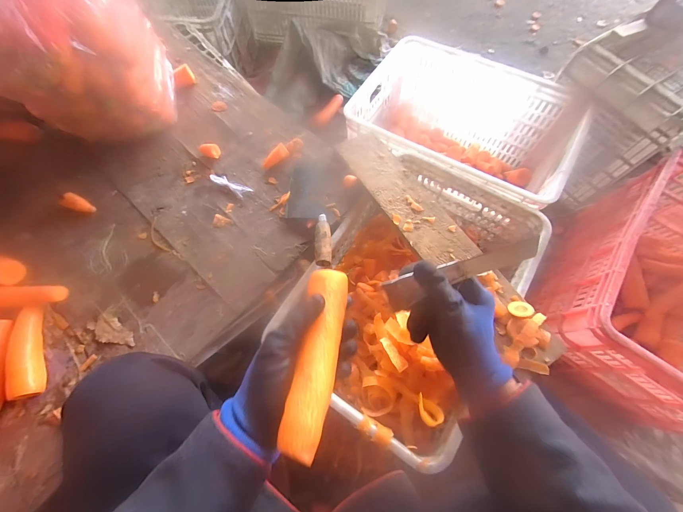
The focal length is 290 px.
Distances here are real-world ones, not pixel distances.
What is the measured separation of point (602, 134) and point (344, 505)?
933 mm

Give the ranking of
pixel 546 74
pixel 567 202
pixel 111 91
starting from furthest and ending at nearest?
1. pixel 546 74
2. pixel 567 202
3. pixel 111 91

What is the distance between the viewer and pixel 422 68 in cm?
85.1

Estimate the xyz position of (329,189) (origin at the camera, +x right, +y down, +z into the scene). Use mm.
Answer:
(-25, -136, 598)

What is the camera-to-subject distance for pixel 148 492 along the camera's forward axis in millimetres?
243

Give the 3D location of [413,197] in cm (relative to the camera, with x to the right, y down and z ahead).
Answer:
(14.3, -11.6, 57.8)

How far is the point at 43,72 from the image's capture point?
404 millimetres

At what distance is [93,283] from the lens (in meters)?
0.527

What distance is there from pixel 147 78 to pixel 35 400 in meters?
0.583

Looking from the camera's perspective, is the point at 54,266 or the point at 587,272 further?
the point at 587,272

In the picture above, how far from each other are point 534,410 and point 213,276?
508 mm

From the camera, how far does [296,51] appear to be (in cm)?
99.6

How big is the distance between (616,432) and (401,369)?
1.987 feet

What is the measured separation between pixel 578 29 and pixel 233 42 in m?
1.376

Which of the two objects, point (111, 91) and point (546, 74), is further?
point (546, 74)

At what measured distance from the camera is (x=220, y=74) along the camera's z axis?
0.724 meters

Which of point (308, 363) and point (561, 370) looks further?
point (561, 370)

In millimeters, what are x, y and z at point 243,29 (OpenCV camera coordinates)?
(-350, -806, 1033)

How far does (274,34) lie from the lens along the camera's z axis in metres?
1.185

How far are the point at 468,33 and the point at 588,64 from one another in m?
0.783

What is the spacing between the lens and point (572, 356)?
62.2cm

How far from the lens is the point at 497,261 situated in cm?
72.2

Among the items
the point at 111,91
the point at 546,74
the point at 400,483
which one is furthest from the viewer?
the point at 546,74
